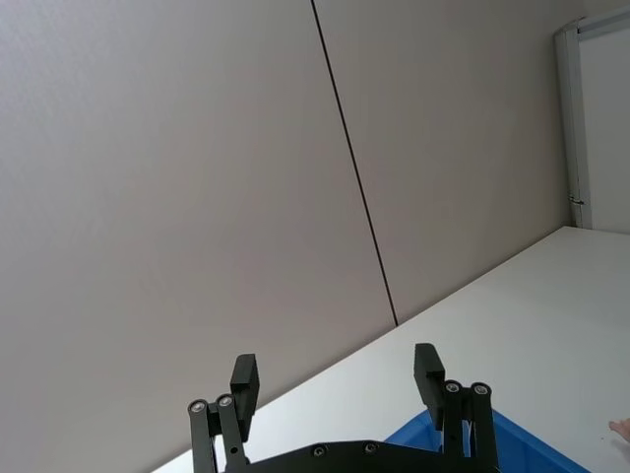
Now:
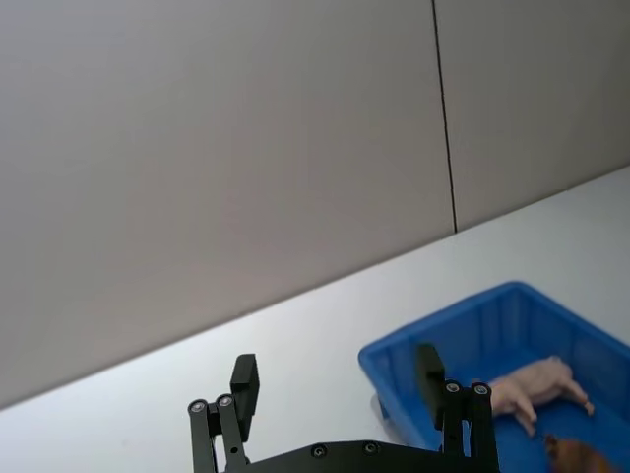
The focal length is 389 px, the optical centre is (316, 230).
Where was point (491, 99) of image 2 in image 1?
[410, 194]
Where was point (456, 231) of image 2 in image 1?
[397, 323]
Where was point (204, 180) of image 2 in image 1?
[120, 313]
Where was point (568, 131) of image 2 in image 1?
[484, 214]
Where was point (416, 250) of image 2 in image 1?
[360, 351]
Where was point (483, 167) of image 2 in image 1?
[413, 257]
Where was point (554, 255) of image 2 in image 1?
[493, 343]
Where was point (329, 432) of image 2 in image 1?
out of view
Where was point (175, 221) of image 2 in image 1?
[88, 363]
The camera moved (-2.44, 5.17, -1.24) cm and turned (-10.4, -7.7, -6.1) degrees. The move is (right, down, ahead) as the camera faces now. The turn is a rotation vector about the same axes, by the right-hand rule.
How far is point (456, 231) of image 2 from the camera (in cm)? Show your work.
Match in image 1: (397, 323)
Lens distortion: small
With the camera's turn undone = (397, 323) rotated by (10.4, 7.7, 6.1) degrees = (443, 264)
Parallax in y = 264 - 231 = 33 px
Pixels from centre = 264 - 230 = 34 px
Depth = (focal length * move down - pixels from centre * move ahead) / parallax = (389 * 5.17 - 34 * (-1.24)) / 33 = (2011.13 - (-42.16)) / 33 = 2053.29 / 33 = 62.2 cm
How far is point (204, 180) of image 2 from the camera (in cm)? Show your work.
Match in image 1: (120, 313)
Lens distortion: small
With the camera's turn undone = (120, 313) rotated by (10.4, 7.7, 6.1) degrees = (181, 222)
Parallax in y = 222 - 180 = 42 px
Pixels from centre = 222 - 230 = -8 px
Depth = (focal length * move down - pixels from centre * move ahead) / parallax = (389 * 5.17 - (-8) * (-1.24)) / 42 = (2011.13 - 9.92) / 42 = 2001.21 / 42 = 47.6 cm
